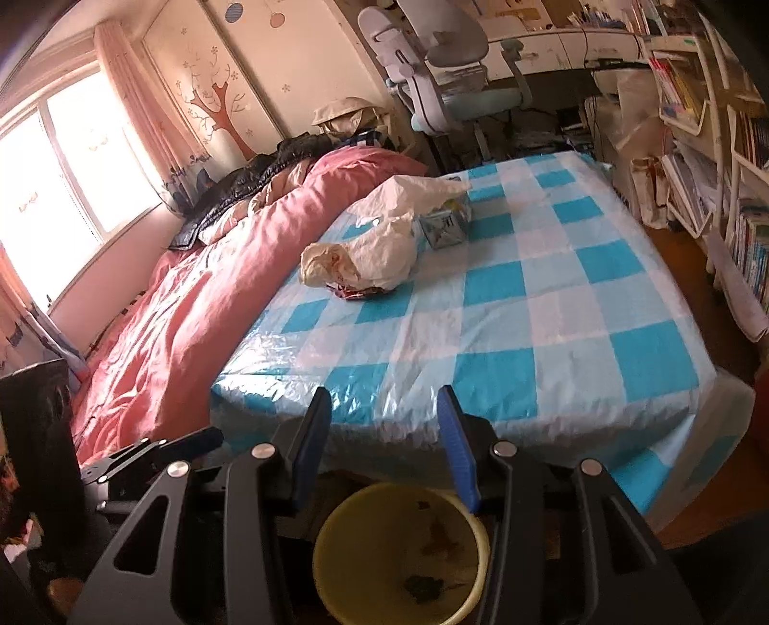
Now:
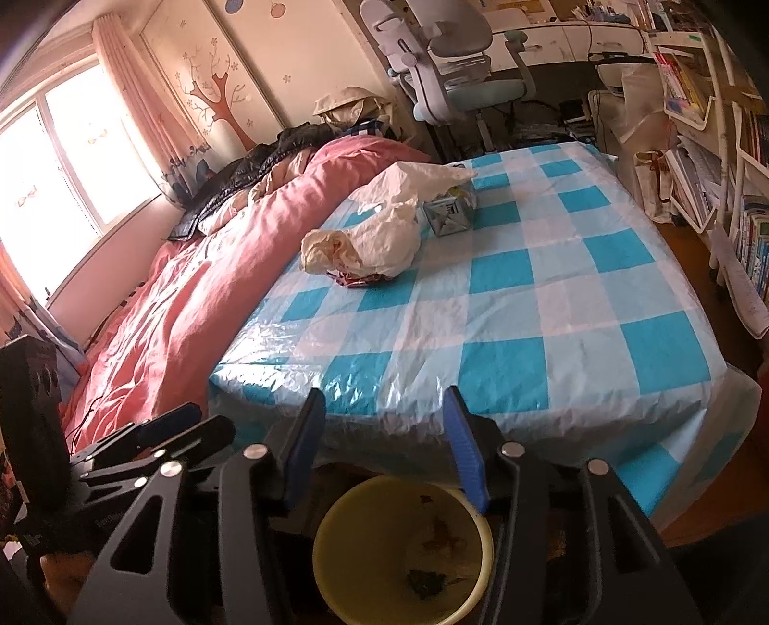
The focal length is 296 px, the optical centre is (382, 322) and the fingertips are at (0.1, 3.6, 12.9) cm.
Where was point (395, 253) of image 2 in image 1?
[392, 266]
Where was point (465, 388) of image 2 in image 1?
[458, 393]
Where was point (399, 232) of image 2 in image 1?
[395, 245]
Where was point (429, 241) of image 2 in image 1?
[426, 253]
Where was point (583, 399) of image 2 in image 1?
[572, 407]
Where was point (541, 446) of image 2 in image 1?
[533, 450]
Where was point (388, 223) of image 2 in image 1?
[384, 237]
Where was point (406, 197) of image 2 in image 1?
[402, 211]
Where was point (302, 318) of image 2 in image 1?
[302, 329]
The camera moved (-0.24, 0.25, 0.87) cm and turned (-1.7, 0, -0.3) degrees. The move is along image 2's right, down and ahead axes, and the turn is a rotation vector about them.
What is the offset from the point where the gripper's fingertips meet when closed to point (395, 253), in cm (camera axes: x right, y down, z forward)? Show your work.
Match in image 1: (392, 266)
Lens distortion: small
With the camera's turn undone = (392, 266) rotated by (1.7, 0, 0.3) degrees = (392, 257)
Parallax in y = 257 - 253 = 4 px, too small to triangulate
Depth by eye ~ 28.0 cm
Right of the camera ~ 1.2 cm
Down from the camera ~ -6.7 cm
Offset = (right, down, depth) - fingertips = (1.2, -6.7, 28.0) - (0.1, 3.6, 12.9) = (1.1, -10.3, 15.1) cm
Would the fingertips close on that exact spot? no
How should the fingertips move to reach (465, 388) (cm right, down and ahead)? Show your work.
Match in image 1: (458, 393)
Lens distortion: small
With the camera's turn undone = (458, 393) rotated by (1.7, 0, 0.3) degrees = (457, 384)
Parallax in x = 457 - 465 = -8 px, too small to triangulate
Depth by eye ~ 17.7 cm
Right of the camera ~ 5.1 cm
Down from the camera ~ 4.1 cm
Offset = (right, down, depth) - fingertips = (5.1, 4.1, 17.7) - (0.1, 3.6, 12.9) = (5.0, 0.5, 4.8) cm
Would the fingertips close on that exact spot? no
